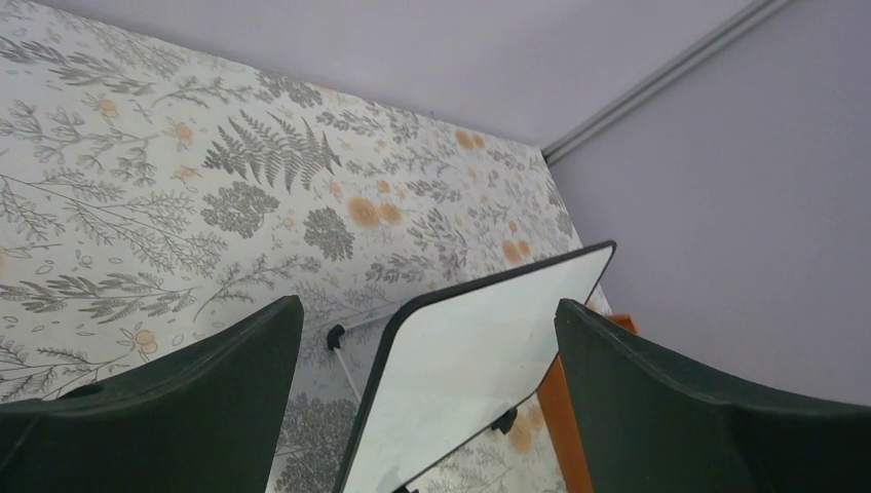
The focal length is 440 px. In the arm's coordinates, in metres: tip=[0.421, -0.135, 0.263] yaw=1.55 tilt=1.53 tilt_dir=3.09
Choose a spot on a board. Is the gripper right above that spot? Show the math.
Board: at (472, 358)
Spot straight below the gripper: (202, 446)
Error right in the picture ≈ 0.136 m
Error up in the picture ≈ 0.058 m
Picture right, in the arm's axes = (cos(yaw), sin(yaw)) = (cos(1.55), sin(1.55)) = (0.021, 1.000)
Picture up, in the arm's axes = (-sin(yaw), cos(yaw)) = (-1.000, 0.021)
Move = error right × picture right + error up × picture up = 0.136 × (0.021, 1.000) + 0.058 × (-1.000, 0.021) = (-0.055, 0.137) m
Goal = tip + move = (0.421, -0.135) + (-0.055, 0.137) = (0.366, 0.002) m
Distance to move = √((-0.055)² + 0.137²) = 0.148 m
Lined up (within 0.02 m)? 0.148 ≥ 0.02, so no
